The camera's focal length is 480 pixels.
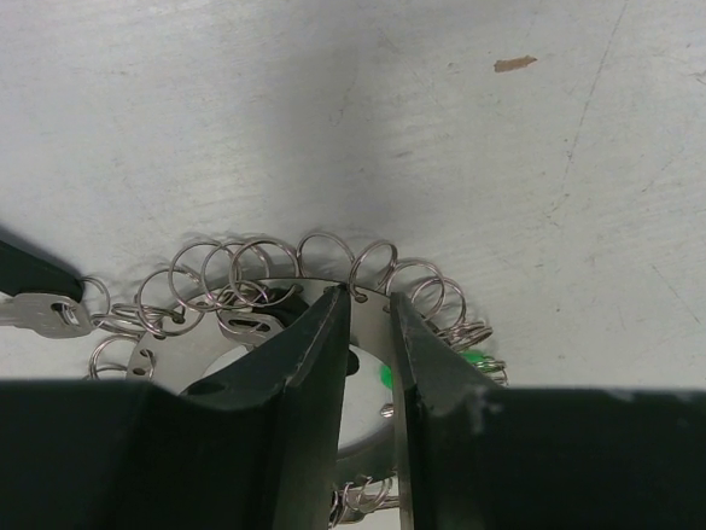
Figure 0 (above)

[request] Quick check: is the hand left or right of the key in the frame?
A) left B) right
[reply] B) right
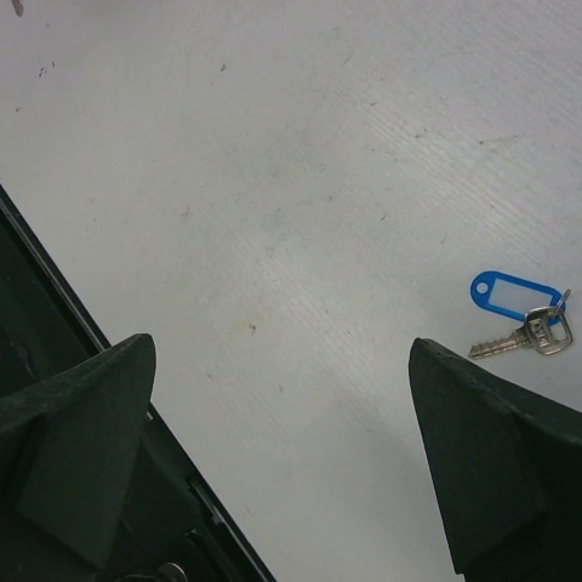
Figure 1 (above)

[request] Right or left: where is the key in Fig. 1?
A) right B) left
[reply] A) right
